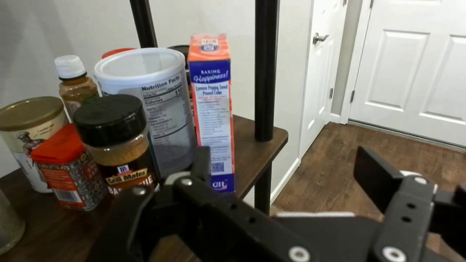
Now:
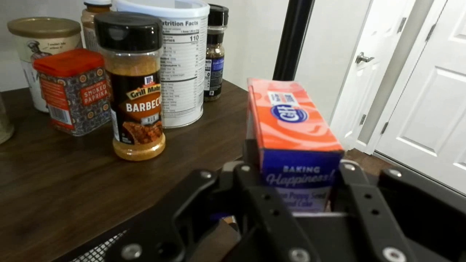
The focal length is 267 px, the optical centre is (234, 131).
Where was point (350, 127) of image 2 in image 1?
[322, 103]
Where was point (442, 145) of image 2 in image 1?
[406, 100]
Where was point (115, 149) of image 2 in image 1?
hidden
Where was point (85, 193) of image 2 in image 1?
out of view
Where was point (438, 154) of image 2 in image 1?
[404, 108]
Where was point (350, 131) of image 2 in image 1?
[322, 106]
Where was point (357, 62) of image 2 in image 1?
[314, 43]
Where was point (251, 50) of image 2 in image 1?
hidden
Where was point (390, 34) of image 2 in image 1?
[337, 9]
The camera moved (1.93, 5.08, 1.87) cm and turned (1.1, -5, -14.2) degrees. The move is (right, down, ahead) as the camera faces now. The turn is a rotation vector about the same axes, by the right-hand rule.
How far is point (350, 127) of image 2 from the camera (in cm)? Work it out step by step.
Same point in image 1: (322, 103)
Lens distortion: small
Without the rotation = (322, 103) rotated by (-1.1, 5, 14.2) degrees = (352, 133)
Disparity in y = 133 - 127 = 6 px, too small to triangulate
Depth ~ 207.8 cm
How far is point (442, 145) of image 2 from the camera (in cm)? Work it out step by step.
Same point in image 1: (406, 100)
Lens distortion: small
Without the rotation = (406, 100) rotated by (-1.1, 5, 14.2) degrees = (443, 152)
Disparity in y = 152 - 145 = 7 px, too small to triangulate
Depth ~ 194.6 cm
